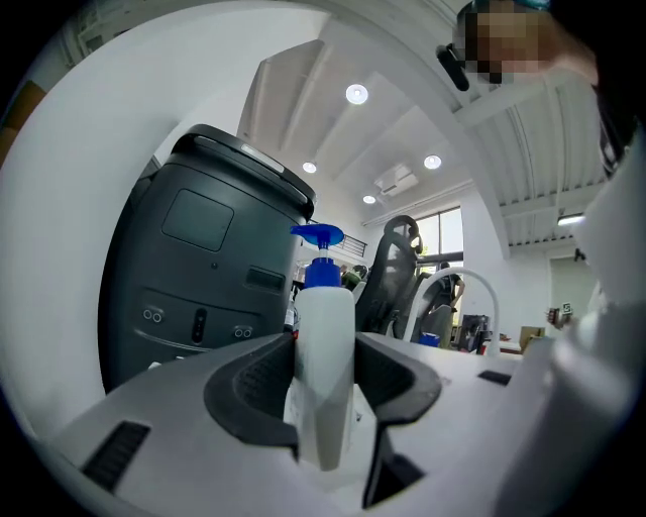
what depth is the white pump bottle seen at (325, 334) at
Around 8.2 cm

The point at (214, 167) — depth?
Around 32.4 cm

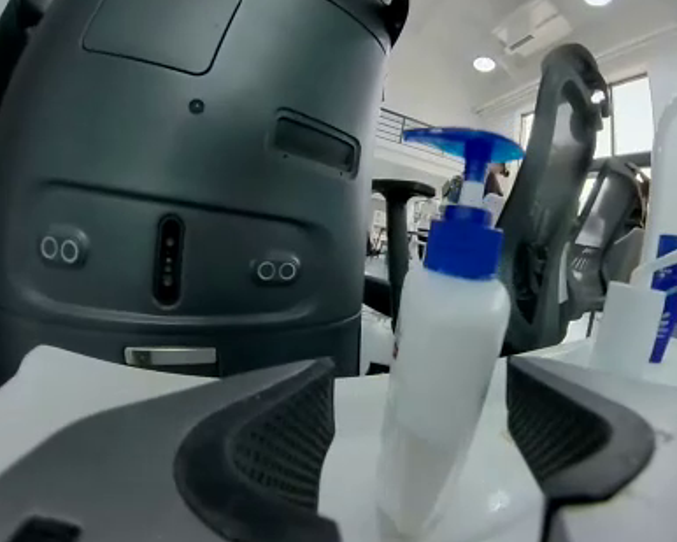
what depth is the big dark grey bin seen at (200, 130) at
Around 25.9 cm

The point at (474, 409) — depth?
Around 7.5 cm

